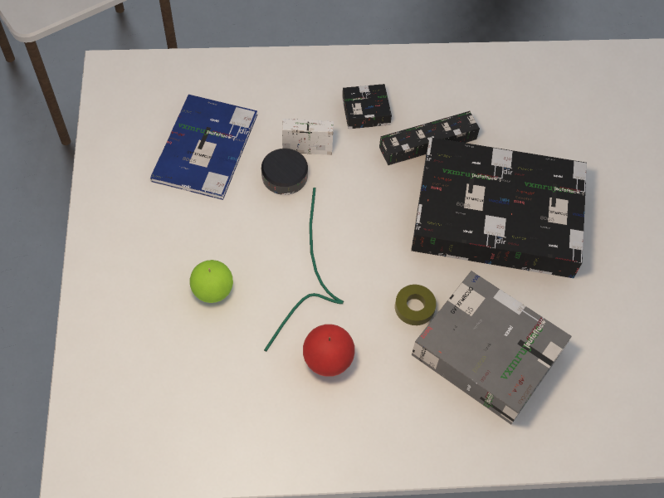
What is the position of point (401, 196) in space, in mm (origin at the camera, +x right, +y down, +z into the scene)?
(127, -97, 1685)

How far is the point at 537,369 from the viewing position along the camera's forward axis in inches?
57.42

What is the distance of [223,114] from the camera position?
1.75m

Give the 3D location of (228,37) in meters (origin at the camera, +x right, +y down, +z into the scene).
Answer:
(-0.328, -0.671, 2.920)

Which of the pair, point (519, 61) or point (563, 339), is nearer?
point (563, 339)

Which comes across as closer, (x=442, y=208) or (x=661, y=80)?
(x=442, y=208)

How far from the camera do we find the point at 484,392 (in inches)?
57.00

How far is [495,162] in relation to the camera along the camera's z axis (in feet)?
5.45

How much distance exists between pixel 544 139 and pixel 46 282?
140.0 cm

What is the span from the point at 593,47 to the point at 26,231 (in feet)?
5.15

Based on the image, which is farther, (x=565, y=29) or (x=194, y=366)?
(x=565, y=29)

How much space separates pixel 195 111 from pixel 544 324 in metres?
0.76

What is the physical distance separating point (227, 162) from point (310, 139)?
159 millimetres

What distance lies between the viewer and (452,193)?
1622 millimetres

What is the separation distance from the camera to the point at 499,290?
5.011 ft

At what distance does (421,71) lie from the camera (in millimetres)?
1836

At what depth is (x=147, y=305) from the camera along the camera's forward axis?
1.56 meters

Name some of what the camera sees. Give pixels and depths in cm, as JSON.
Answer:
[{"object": "book", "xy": [204, 147], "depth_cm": 171.1}]
